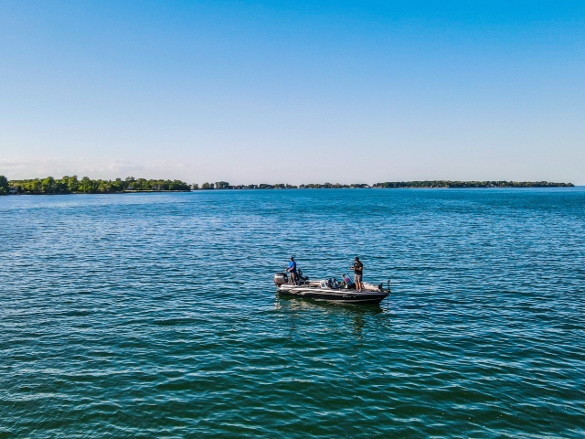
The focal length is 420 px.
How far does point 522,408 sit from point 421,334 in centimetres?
810

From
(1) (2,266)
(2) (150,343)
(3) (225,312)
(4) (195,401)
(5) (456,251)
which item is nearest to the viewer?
(4) (195,401)

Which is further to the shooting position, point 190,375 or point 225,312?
point 225,312

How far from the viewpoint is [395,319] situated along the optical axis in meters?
28.0

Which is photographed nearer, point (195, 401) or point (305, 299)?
point (195, 401)

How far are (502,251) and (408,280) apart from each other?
21.4 meters

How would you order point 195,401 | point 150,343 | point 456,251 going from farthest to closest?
point 456,251 → point 150,343 → point 195,401

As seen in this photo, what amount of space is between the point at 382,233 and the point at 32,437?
2526 inches

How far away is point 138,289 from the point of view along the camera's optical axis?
3458 cm

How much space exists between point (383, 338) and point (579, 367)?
9495 millimetres

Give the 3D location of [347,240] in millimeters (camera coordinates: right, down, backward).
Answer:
(8582, 3378, -65085)

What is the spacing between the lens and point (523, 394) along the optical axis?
18.1 meters

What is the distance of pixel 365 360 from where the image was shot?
849 inches

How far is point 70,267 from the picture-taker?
43.4 m

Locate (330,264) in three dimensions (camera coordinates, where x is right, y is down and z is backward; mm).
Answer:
(4196, 5050, -46388)

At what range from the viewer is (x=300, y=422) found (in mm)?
16011

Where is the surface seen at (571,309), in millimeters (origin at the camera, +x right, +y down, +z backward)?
(19566, 6330, -29777)

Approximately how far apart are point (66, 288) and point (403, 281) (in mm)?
29477

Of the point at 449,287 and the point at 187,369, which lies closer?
the point at 187,369

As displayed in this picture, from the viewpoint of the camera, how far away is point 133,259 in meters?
48.7

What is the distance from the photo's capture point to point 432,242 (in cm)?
6152

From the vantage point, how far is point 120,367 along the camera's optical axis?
788 inches

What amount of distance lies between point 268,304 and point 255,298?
1765 millimetres
